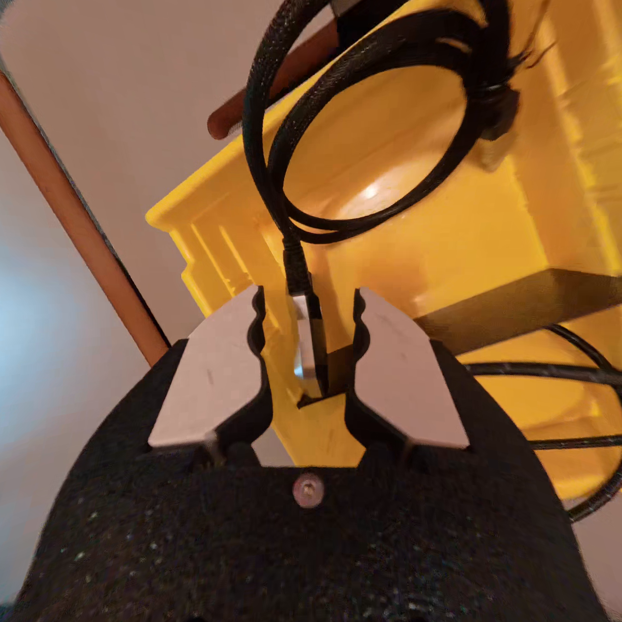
the surface at [560, 150] range from camera - 13.7 centimetres.
the surface at [302, 328] z-depth - 15.6 centimetres.
the surface at [378, 213] z-depth - 19.1 centimetres.
the surface at [330, 442] depth (from camera) - 19.8 centimetres.
camera depth of the surface at [181, 430] - 6.3 centimetres.
the surface at [320, 29] camera range - 18.0 centimetres.
distance the surface at [330, 442] to the surface at [320, 29] - 29.4 centimetres.
camera-to-surface at [491, 357] distance - 21.4 centimetres.
